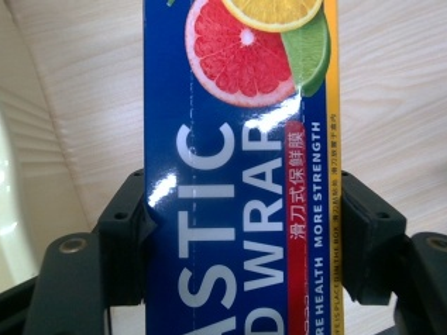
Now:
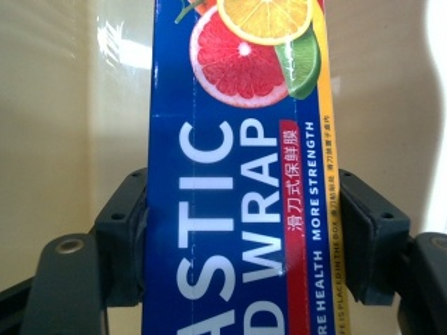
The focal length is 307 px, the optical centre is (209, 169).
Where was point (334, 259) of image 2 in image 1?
moved
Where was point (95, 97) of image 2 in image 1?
out of view
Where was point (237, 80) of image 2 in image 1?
moved
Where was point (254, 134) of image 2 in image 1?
moved
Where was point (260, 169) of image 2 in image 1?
moved
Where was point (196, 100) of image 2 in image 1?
moved
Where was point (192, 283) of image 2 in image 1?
moved
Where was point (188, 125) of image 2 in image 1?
moved
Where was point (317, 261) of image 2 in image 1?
moved
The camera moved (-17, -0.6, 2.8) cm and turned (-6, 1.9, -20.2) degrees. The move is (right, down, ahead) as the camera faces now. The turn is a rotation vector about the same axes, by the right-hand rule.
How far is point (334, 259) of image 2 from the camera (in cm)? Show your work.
In image 1: it moved, so can't triangulate
Estimated depth ≈ 8.2 cm
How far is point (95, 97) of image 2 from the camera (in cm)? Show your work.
In image 1: out of view, so can't triangulate
Estimated depth ≈ 21.8 cm
